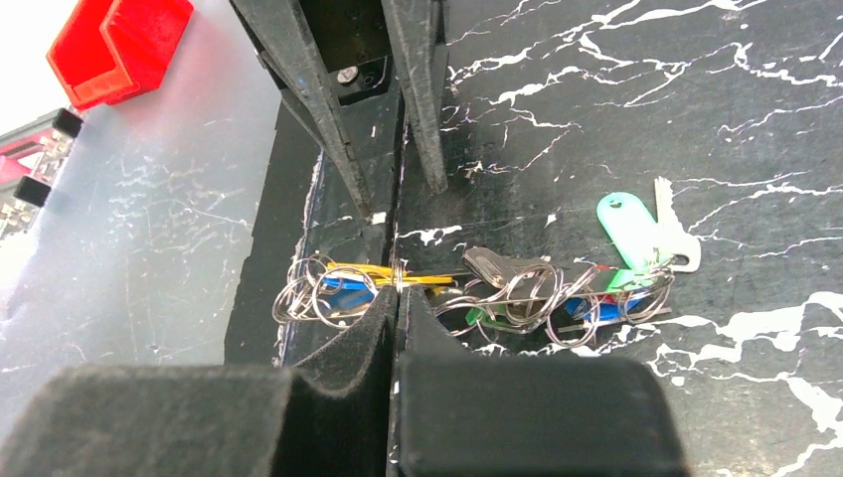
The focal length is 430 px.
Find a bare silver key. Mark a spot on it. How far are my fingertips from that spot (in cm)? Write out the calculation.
Where the fingertips would meet: at (399, 294), depth ≈ 14.9 cm
Bare silver key: at (677, 242), depth ≈ 20.4 cm
Forward = object depth - fingertip depth = 20.4 - 14.9 = 5.5 cm
Right of the fingertips ≈ 12.9 cm
Down from the fingertips ≈ -1.8 cm
Total distance = √(forward² + right² + down²) = √(5.5² + 12.9² + (-1.8)²) = 14.1 cm
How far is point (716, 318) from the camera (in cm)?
18.5
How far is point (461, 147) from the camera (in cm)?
28.5
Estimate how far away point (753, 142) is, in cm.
20.9
